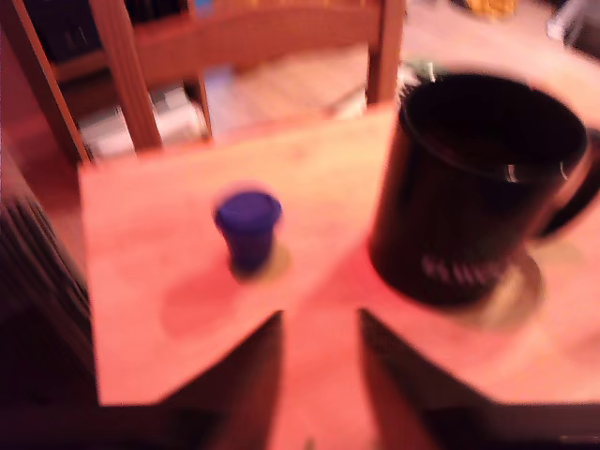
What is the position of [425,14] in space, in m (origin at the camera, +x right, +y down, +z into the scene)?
(0.645, -1.130, 2.244)

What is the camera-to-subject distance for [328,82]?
1748mm

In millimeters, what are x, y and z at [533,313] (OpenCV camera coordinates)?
(128, 47, 236)

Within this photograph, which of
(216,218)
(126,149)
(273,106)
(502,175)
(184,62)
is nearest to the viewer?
(502,175)

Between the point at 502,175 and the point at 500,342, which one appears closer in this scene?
the point at 502,175

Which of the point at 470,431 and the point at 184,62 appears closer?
the point at 470,431

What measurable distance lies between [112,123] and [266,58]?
0.912m

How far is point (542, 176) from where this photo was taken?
0.164m

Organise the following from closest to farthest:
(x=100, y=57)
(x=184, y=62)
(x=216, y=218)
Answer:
1. (x=216, y=218)
2. (x=184, y=62)
3. (x=100, y=57)

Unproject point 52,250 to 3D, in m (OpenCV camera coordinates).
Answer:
(-0.318, 0.028, 0.540)

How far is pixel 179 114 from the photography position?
1274mm

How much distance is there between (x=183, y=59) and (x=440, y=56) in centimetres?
179.6

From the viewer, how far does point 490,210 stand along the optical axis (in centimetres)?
17.5

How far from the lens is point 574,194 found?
24.1 cm

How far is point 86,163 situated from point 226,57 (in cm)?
94.7

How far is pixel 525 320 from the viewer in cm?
23.3

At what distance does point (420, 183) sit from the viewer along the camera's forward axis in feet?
0.604

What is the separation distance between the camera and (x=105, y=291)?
0.235 metres

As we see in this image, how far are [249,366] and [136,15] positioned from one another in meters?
1.178

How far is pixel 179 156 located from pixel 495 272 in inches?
8.84

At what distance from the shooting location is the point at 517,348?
222 mm

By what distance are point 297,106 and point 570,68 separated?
1319mm

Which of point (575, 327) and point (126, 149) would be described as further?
point (126, 149)
